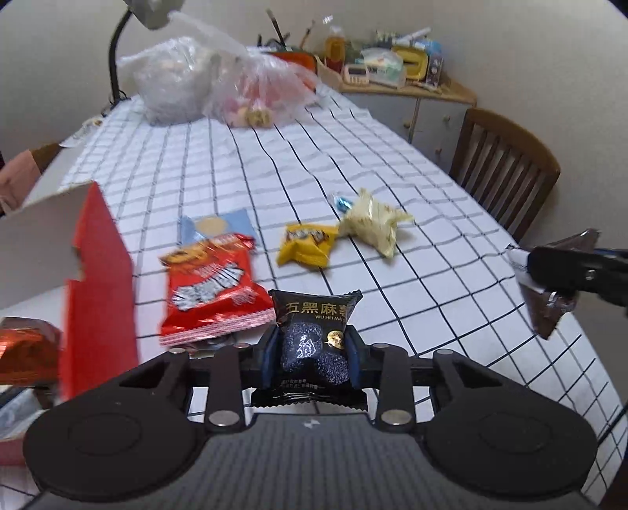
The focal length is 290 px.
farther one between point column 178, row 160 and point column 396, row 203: point column 178, row 160
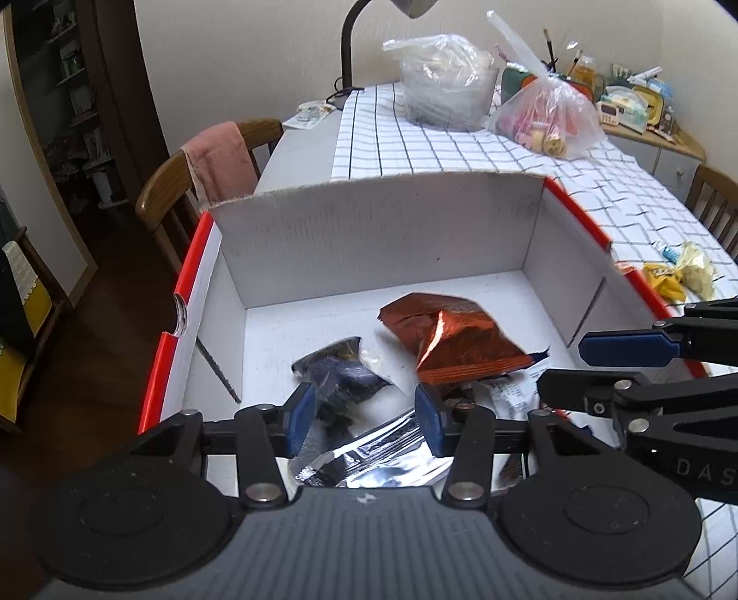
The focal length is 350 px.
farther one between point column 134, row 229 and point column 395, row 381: point column 134, row 229
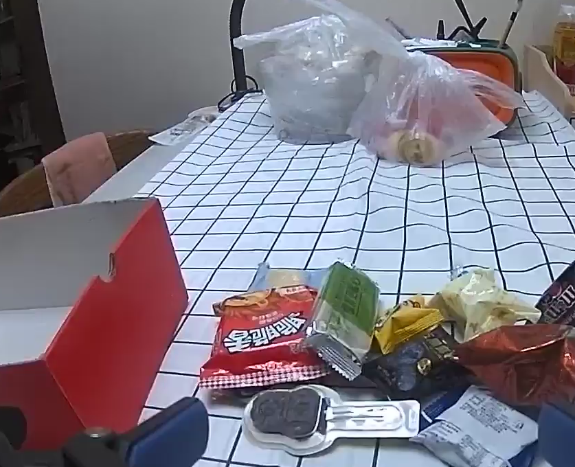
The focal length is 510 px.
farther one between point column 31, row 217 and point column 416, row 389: point column 31, row 217
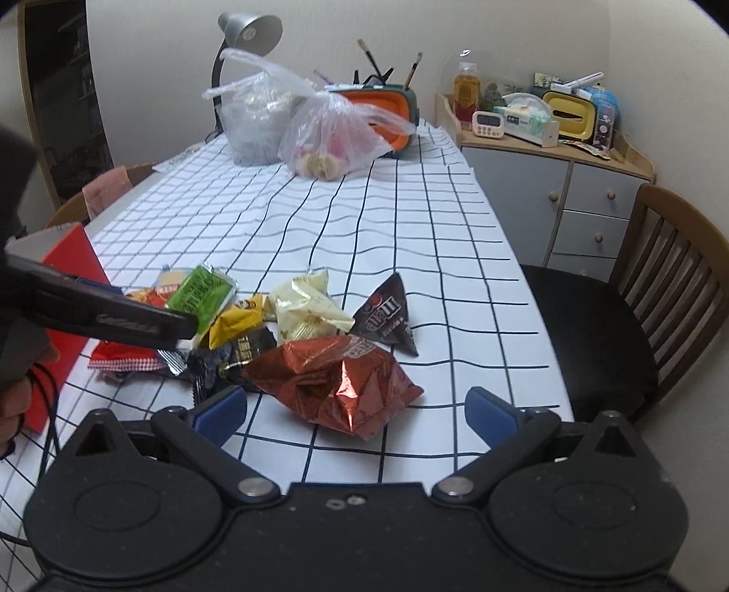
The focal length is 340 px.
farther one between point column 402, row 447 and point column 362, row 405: point column 402, row 447
